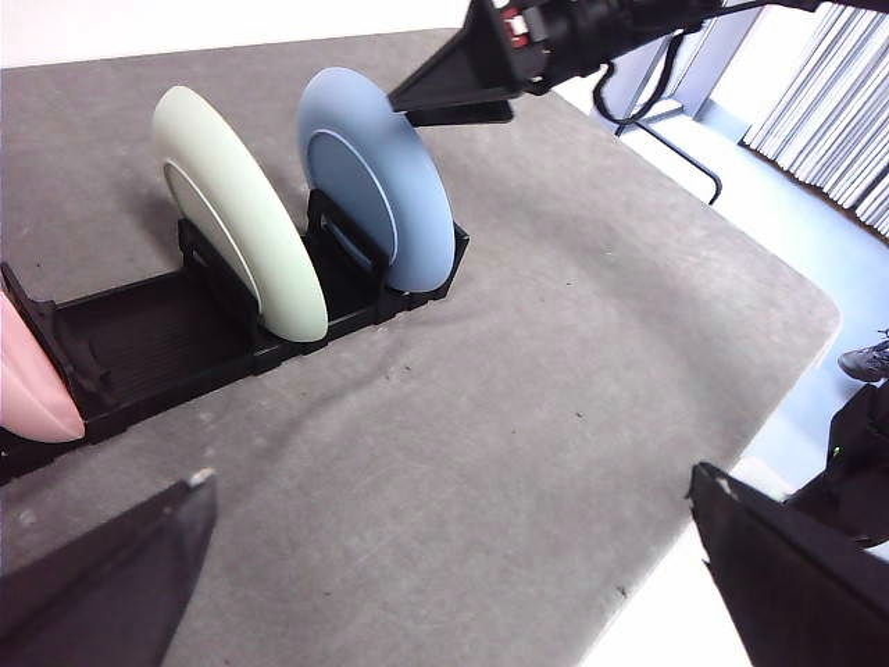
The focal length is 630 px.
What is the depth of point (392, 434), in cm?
50.4
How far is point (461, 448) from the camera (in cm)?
51.6
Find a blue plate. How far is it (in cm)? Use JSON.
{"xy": [363, 153], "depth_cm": 46.0}
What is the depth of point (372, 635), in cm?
39.8
